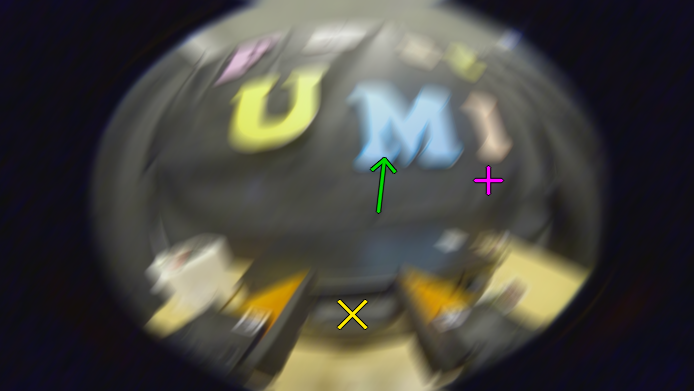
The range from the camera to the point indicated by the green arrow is forty-nine centimetres.
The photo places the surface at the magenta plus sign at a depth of fifty centimetres.
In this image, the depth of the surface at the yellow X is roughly thirteen centimetres.
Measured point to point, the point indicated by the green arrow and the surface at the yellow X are forty-six centimetres apart.
